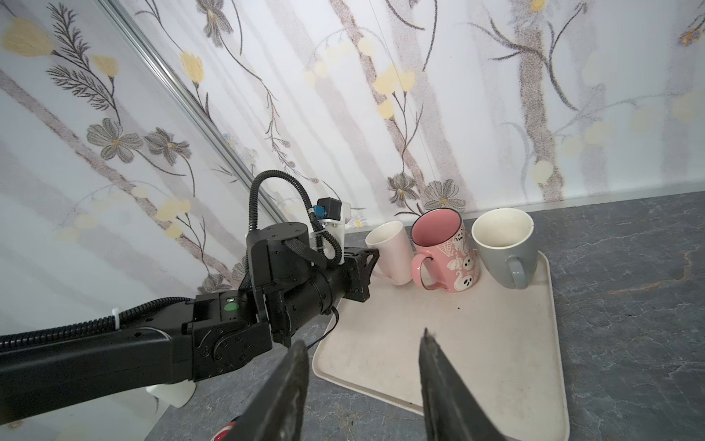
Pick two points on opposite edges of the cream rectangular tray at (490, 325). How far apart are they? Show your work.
Real size ≈ 37.1 cm
Edges: (318, 376), (558, 345)
Apparent size = √((558 − 318)² + (376 − 345)²) = 242 px
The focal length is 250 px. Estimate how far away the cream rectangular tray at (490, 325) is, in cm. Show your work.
Distance from the camera = focal length × real size / apparent size = 250 × 37.1 / 242 = 38.3 cm
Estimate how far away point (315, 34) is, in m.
0.509
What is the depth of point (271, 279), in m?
0.290
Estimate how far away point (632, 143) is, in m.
0.411
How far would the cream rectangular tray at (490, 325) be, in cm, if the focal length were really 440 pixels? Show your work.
Distance from the camera = focal length × real size / apparent size = 440 × 37.1 / 242 = 67.5 cm
